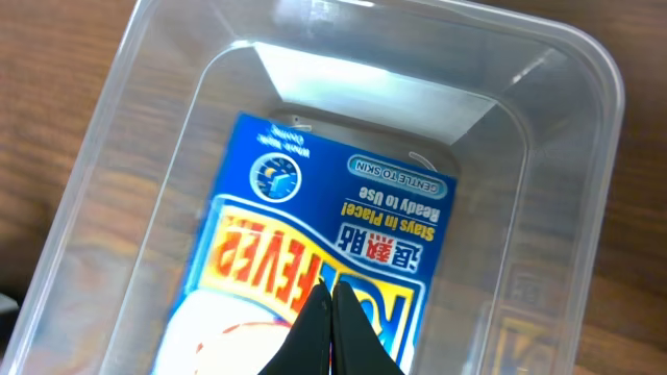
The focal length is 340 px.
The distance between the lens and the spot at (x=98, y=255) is 19.2 cm.
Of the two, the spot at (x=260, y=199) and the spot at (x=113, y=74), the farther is the spot at (x=113, y=74).
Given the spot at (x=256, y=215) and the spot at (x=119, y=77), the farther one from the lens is the spot at (x=119, y=77).
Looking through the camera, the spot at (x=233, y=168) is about 15.0 cm away.
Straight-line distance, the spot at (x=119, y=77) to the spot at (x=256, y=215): 13.9 cm.
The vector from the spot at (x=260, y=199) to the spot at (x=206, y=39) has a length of 11.7 cm.
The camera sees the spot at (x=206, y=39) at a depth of 20.2 cm.
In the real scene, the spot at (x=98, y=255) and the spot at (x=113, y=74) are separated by 11.0 cm, point to point.
